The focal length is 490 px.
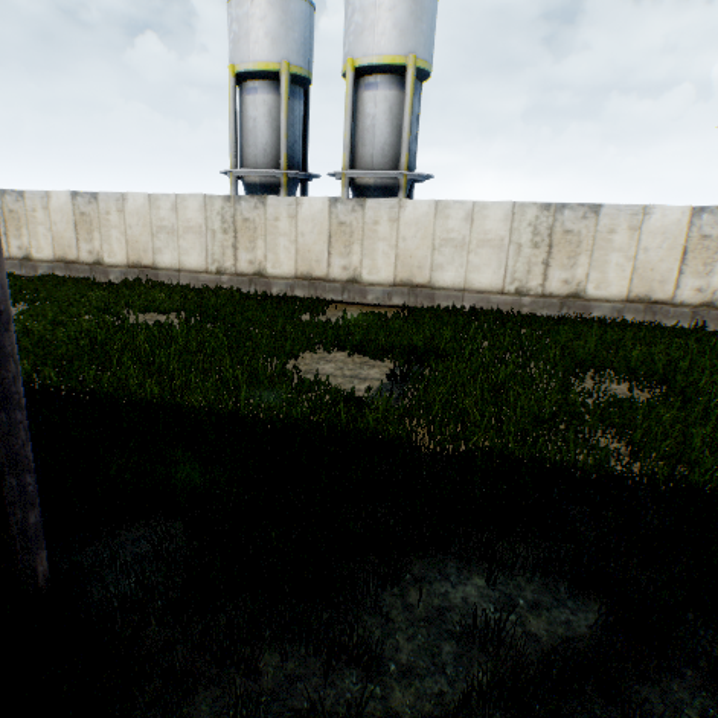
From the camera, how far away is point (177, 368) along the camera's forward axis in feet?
30.0

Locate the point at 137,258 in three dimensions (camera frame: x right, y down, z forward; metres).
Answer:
(-9.08, -4.14, 19.19)

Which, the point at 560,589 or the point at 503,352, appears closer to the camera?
the point at 560,589

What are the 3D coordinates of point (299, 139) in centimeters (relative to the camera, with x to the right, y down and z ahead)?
(-304, -1102, 2403)

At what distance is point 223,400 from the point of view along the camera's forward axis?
8057 millimetres

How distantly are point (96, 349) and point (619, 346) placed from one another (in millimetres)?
12044

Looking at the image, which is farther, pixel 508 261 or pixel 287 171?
pixel 287 171

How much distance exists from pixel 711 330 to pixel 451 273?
7909 millimetres

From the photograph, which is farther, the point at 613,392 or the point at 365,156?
the point at 365,156

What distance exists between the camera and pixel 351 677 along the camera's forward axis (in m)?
3.61

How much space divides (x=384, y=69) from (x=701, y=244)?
551 inches

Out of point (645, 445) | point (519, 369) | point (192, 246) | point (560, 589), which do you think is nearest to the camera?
point (560, 589)

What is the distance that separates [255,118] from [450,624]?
2383 cm

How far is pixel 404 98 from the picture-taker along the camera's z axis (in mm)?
21253

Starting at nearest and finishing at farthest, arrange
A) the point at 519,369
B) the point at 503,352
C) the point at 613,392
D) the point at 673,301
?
1. the point at 613,392
2. the point at 519,369
3. the point at 503,352
4. the point at 673,301

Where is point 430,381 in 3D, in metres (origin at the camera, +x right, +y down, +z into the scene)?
(1.29, 0.41, 9.16)

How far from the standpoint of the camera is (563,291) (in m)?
16.4

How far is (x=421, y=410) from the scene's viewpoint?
862 centimetres

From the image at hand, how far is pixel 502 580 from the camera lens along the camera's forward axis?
15.6 feet

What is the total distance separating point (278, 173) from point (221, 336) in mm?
14307

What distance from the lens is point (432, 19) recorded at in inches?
831

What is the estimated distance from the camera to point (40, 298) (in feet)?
50.9

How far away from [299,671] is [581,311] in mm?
15402
